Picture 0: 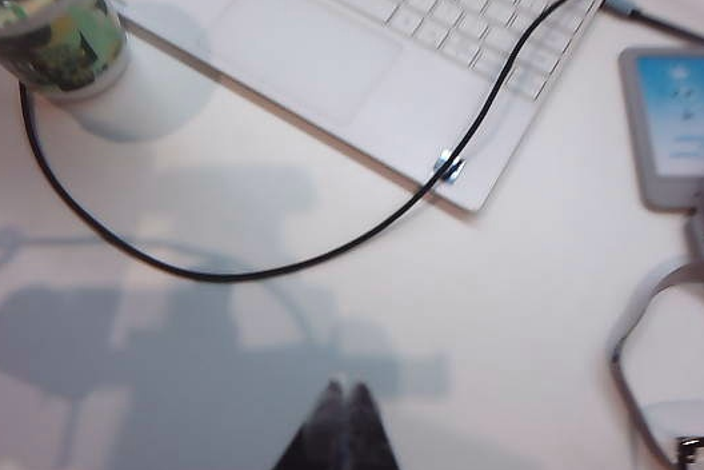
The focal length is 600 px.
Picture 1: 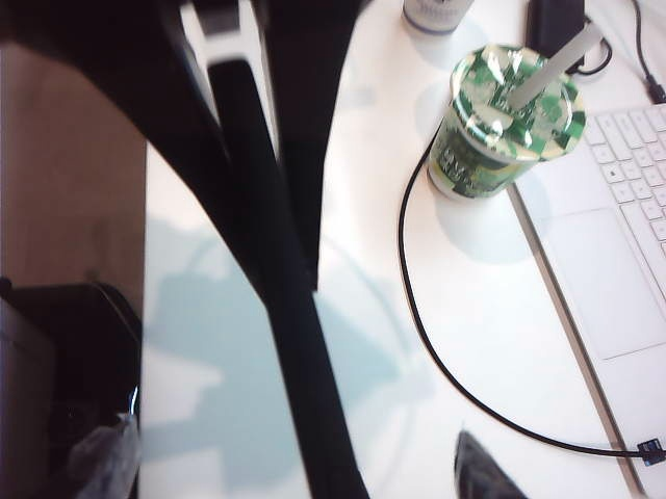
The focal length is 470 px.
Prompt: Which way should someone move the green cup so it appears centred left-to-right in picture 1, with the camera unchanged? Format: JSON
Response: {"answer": "left"}

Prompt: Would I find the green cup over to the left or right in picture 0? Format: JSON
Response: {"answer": "left"}

